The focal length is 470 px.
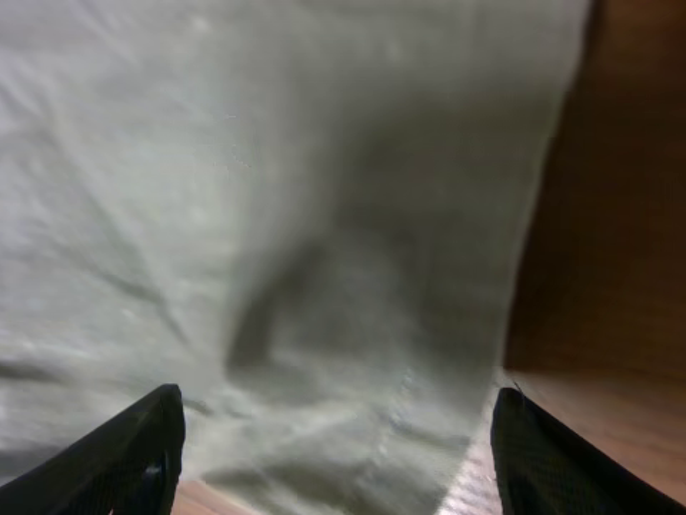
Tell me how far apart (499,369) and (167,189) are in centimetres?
9.5

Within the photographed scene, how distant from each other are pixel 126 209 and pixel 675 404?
14.2 centimetres

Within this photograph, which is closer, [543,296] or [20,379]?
[543,296]

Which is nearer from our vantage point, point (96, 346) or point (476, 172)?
point (476, 172)

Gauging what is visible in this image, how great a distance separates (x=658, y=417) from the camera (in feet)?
0.33

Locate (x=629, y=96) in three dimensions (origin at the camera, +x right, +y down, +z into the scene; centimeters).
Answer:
(5.6, -3.1, 9.0)

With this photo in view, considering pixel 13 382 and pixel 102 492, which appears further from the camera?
pixel 13 382

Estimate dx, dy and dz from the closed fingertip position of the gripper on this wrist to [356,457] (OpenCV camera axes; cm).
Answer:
(0.5, 1.9, 2.8)

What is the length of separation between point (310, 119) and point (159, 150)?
43mm

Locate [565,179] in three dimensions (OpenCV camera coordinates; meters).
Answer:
(0.046, -0.016, 0.096)

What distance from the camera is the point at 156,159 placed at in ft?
0.40

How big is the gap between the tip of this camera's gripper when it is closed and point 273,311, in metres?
0.04

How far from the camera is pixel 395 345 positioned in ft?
0.38

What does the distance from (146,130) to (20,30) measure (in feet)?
0.15

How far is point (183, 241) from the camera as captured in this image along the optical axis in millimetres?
125

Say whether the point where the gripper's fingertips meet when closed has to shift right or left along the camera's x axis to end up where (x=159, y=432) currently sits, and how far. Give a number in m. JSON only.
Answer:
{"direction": "left", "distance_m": 0.032}

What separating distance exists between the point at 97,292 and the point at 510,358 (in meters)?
0.12

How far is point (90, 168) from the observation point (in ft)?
0.42

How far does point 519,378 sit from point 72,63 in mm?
139

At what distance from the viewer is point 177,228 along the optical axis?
125mm

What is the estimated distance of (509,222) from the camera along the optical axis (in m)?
0.10

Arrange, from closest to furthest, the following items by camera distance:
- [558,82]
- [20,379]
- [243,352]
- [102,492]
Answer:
1. [102,492]
2. [558,82]
3. [243,352]
4. [20,379]

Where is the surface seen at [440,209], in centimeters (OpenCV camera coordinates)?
(2.2, -1.1, 10.5)

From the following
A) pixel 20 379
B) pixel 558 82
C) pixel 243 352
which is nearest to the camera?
pixel 558 82

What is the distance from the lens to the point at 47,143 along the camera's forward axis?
13.0 centimetres

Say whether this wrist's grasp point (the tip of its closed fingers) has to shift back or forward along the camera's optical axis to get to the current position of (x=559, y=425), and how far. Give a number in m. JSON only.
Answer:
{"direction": "back", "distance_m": 0.019}

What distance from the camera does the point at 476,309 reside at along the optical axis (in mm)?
107
